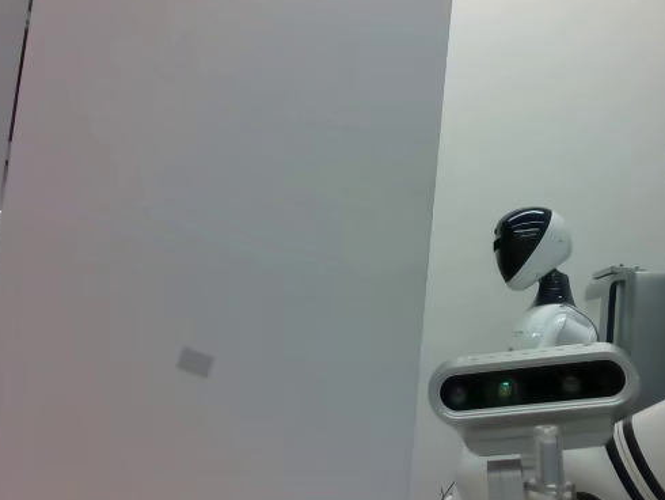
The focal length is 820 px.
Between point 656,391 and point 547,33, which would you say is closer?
point 656,391

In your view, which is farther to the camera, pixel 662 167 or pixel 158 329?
pixel 662 167

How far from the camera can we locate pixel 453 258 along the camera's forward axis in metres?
2.894

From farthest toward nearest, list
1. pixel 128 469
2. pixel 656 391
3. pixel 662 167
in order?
1. pixel 662 167
2. pixel 656 391
3. pixel 128 469

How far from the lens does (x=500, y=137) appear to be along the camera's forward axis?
3008 millimetres

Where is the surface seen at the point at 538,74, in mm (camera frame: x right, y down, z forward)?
(763, -653, 3063)

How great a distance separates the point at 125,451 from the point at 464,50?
259.9 cm

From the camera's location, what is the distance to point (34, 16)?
81.6 cm

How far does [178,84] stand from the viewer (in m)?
0.800

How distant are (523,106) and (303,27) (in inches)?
93.34

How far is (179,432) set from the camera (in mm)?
754

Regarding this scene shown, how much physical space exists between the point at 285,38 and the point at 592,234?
7.752 ft

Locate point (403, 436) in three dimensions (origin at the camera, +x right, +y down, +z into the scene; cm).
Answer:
(6.4, 16.8, 74.1)

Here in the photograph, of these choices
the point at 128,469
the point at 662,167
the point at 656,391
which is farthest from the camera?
the point at 662,167

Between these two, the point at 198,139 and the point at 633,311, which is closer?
the point at 198,139

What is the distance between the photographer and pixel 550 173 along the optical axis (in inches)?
117.49

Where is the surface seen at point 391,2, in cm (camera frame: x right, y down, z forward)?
(5.7, -23.8, 79.7)

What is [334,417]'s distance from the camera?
74.7 centimetres

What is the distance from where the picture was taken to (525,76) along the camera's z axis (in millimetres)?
3060

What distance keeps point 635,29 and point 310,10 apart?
2642mm

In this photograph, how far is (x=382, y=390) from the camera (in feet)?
2.451

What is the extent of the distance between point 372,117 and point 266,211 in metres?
0.134

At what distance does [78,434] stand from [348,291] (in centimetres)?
27.6
